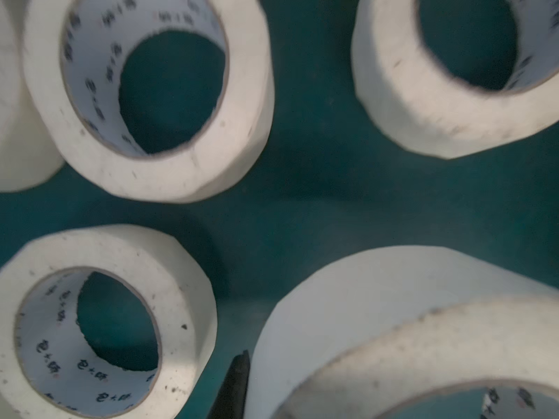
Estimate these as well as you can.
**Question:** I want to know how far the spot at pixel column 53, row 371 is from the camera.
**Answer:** 13.9 centimeters.

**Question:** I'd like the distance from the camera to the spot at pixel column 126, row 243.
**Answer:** 11.6 centimeters.

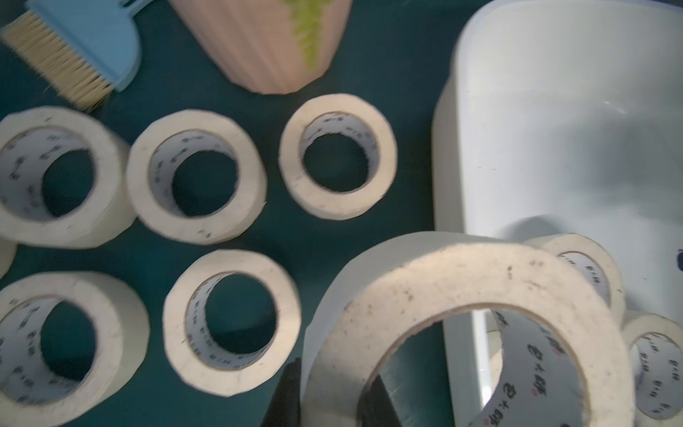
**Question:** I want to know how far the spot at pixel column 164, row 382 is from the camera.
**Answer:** 22.6 centimeters.

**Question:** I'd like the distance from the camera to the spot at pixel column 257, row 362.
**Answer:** 20.5 centimeters.

